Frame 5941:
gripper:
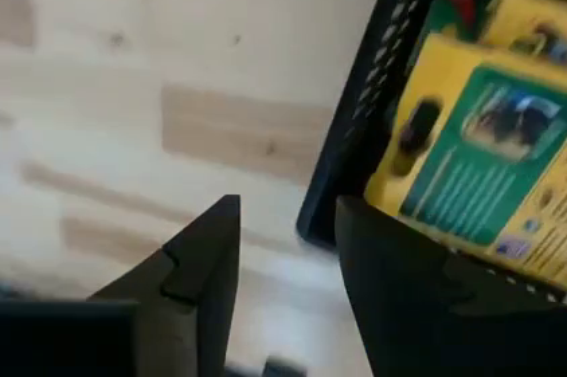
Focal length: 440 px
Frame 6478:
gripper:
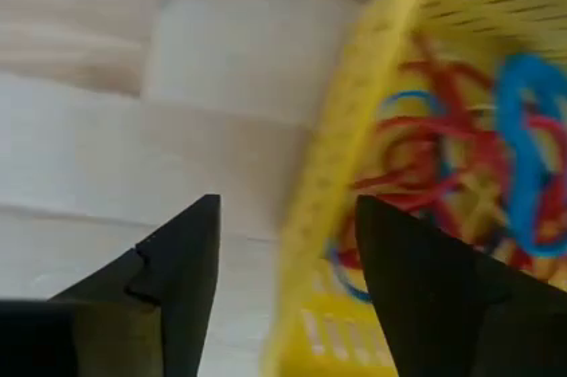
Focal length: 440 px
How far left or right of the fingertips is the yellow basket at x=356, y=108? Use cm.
1.3 cm to the right
